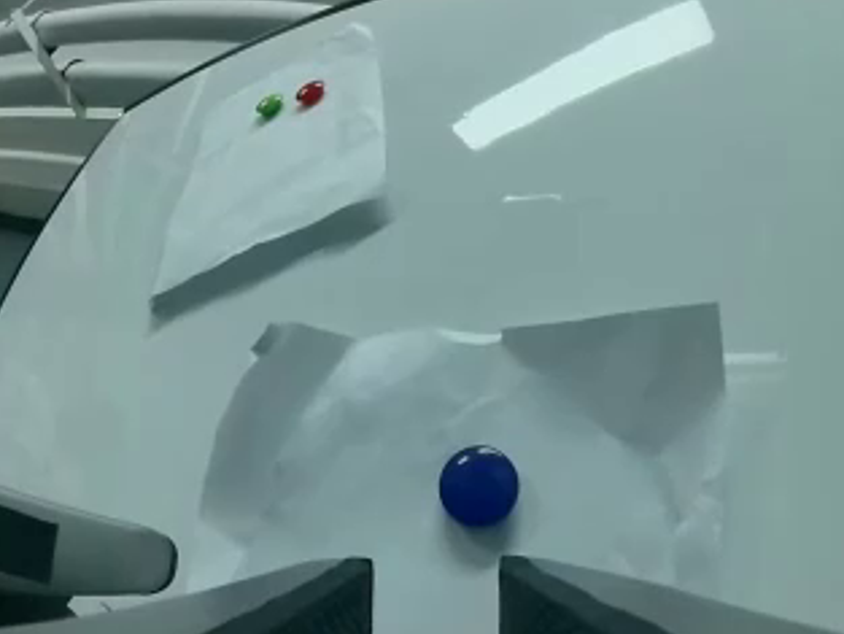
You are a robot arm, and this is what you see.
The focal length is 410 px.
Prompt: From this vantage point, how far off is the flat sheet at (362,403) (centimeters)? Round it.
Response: 18 cm from the camera.

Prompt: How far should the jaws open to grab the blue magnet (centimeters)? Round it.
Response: 3 cm or so.

